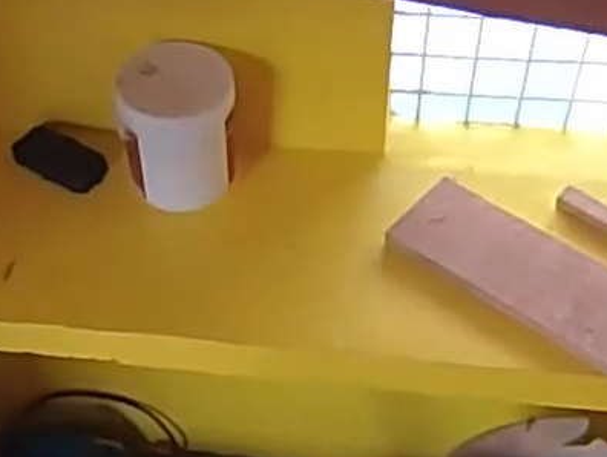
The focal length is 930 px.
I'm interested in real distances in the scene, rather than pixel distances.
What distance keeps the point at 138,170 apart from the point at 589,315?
465 millimetres

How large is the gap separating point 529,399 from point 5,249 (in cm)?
53.2

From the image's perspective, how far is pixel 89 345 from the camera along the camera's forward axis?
922 mm

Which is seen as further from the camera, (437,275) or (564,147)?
(564,147)

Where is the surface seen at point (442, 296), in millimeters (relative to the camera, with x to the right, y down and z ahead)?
(133, 64, 910)

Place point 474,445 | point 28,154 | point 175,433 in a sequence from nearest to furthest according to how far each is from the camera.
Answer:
point 28,154
point 474,445
point 175,433

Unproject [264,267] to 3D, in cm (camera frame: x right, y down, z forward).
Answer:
(-4.1, 3.9, 96.6)

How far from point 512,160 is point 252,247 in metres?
0.328

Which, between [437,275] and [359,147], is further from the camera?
[359,147]

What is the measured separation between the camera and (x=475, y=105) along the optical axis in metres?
1.087

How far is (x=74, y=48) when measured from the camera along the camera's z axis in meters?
1.044

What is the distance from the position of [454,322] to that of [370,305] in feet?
0.277

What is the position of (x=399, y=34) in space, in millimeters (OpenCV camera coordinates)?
(104, -210, 993)

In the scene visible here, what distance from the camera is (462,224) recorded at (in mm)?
982

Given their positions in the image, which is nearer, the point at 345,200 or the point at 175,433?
the point at 345,200

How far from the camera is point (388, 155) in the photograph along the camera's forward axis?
3.404 feet

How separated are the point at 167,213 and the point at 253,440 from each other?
62.3cm

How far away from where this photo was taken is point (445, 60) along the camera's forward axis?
3.334 feet

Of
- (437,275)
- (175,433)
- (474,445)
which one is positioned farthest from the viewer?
(175,433)

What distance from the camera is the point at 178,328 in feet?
3.089

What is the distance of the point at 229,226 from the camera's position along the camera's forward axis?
3.259ft

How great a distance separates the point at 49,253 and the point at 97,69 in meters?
0.234

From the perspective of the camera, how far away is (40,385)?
4.947 ft
